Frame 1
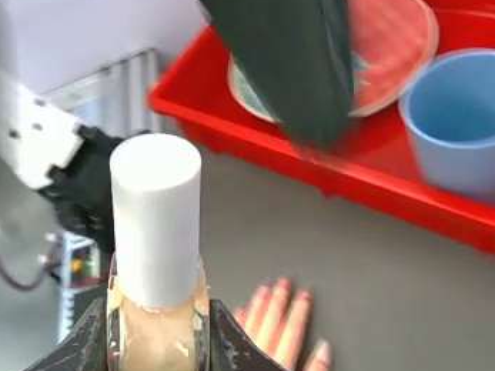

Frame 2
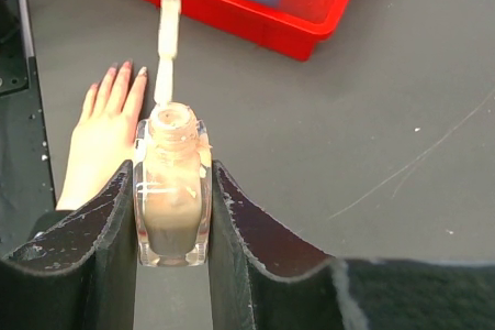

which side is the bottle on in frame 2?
left

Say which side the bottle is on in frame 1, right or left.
left

